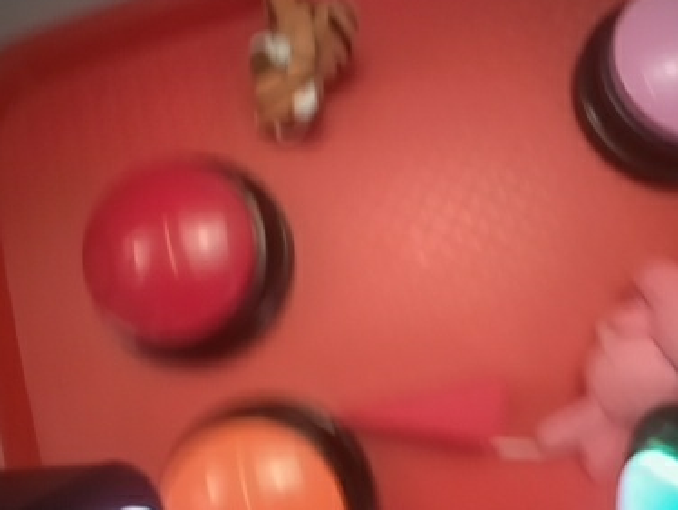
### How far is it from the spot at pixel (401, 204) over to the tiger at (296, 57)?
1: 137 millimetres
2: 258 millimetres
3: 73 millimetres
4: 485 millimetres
3

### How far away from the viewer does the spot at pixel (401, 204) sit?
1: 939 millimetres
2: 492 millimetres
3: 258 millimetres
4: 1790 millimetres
3

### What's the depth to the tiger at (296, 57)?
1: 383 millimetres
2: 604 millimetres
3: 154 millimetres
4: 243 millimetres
4

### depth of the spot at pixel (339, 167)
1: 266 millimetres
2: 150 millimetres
1

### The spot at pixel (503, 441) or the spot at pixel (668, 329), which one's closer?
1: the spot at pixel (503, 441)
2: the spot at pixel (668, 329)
2

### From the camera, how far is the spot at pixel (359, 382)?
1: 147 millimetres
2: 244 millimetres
2

